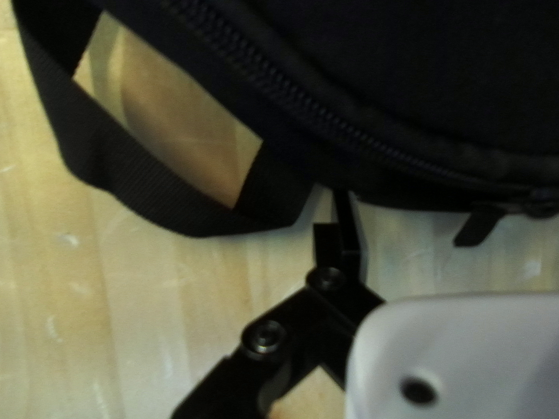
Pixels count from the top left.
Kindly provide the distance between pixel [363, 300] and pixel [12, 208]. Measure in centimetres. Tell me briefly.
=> The distance of pixel [363, 300] from pixel [12, 208] is about 13.4 cm.
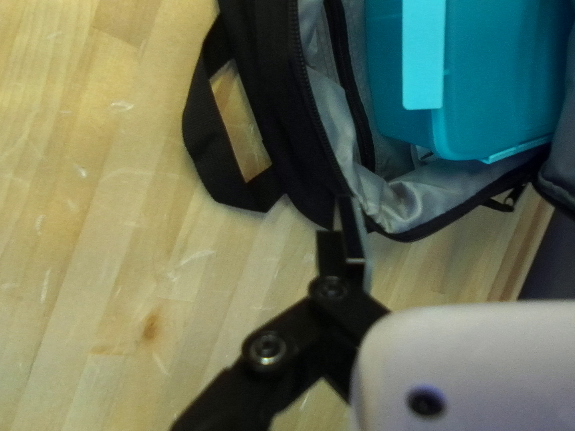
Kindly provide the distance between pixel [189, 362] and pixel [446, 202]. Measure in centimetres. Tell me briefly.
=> The distance of pixel [189, 362] from pixel [446, 202] is about 21.5 cm.
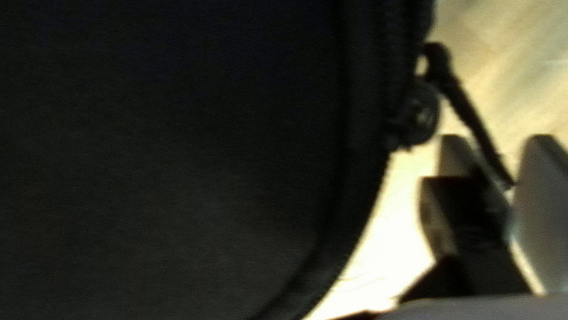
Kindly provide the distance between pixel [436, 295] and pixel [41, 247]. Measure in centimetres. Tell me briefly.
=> The distance of pixel [436, 295] from pixel [41, 247] is about 9.4 cm.
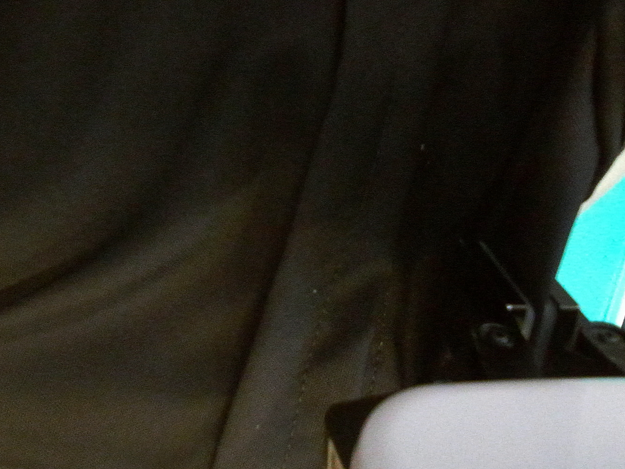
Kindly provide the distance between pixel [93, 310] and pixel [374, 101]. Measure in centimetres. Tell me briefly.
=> The distance of pixel [93, 310] from pixel [374, 101] is about 12.5 cm.
